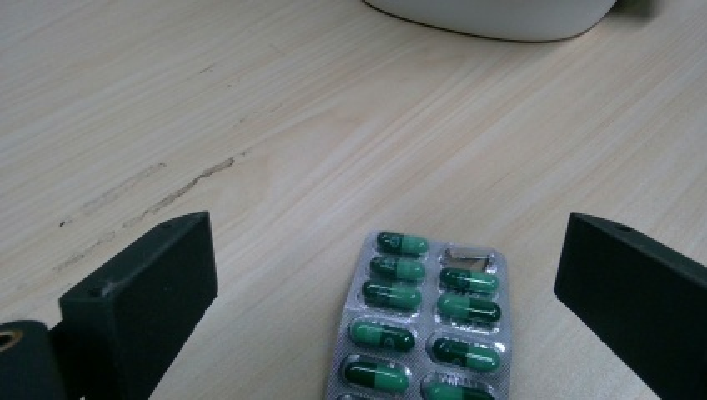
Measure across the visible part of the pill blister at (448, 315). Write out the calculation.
True size: about 6.1 cm
Edges: (342, 315), (509, 315)
Apparent size = 509 - 342 = 167 px
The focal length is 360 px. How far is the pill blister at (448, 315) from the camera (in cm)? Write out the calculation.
Depth = focal length * true size / apparent size = 360 * 6.1 / 167 = 13.1 cm
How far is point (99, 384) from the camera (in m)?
0.06
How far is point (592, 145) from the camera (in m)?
0.18
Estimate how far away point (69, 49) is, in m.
0.26
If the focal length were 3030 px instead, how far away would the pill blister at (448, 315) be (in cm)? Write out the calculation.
Depth = focal length * true size / apparent size = 3030 * 6.1 / 167 = 110.7 cm
